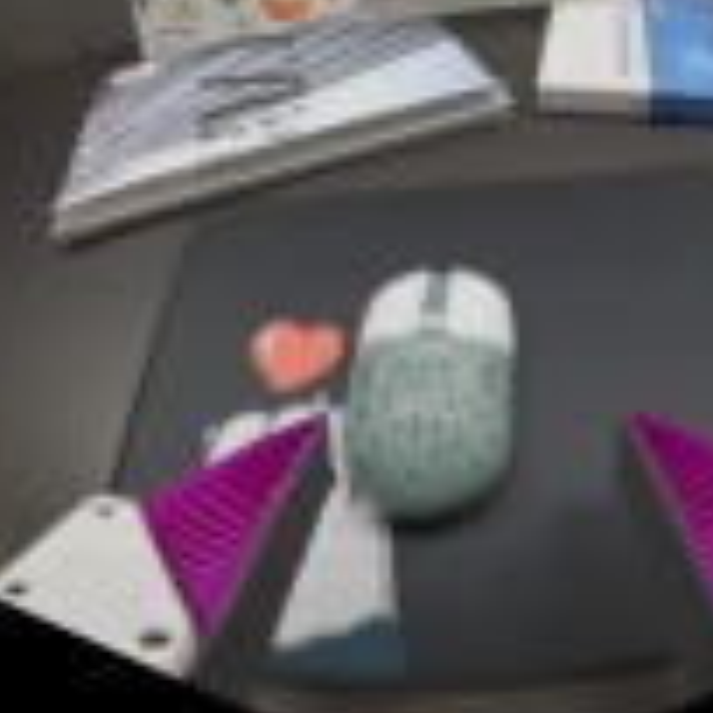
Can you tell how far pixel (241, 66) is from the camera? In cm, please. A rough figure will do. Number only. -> 44
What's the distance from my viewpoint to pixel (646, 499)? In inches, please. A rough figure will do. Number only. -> 5
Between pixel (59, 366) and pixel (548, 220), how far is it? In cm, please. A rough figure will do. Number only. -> 26
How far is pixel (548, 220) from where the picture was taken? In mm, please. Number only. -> 288
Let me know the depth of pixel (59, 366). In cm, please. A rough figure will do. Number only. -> 29
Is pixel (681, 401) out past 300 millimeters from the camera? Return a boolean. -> false
